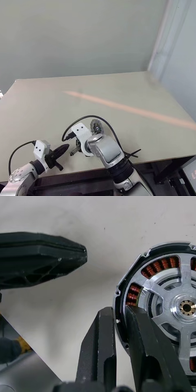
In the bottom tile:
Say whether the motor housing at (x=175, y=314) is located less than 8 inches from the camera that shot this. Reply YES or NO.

YES.

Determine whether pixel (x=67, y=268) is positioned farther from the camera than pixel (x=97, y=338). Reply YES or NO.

YES.

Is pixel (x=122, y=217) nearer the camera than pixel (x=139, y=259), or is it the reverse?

Pixel (x=139, y=259).

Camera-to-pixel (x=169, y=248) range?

Roughly 3.7 inches.

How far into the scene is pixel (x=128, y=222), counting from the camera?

Roughly 7.2 inches.

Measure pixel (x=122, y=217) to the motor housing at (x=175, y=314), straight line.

Roughly 5.6 inches.

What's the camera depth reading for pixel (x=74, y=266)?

Roughly 4.3 inches.

